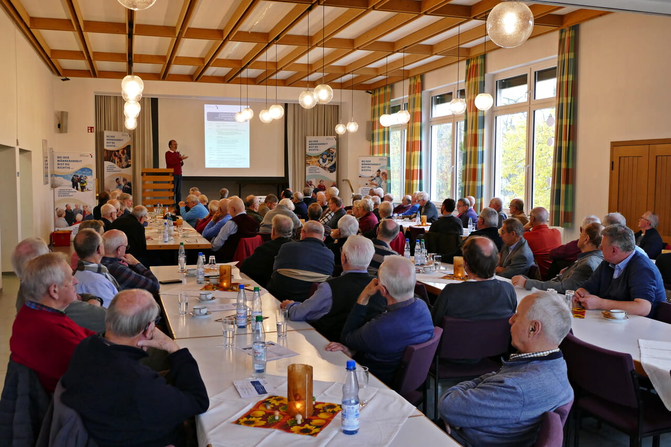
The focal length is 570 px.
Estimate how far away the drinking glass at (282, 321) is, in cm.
352.7
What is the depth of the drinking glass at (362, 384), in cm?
232.2
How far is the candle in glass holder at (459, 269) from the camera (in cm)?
510.5
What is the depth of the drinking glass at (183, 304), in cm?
371.9
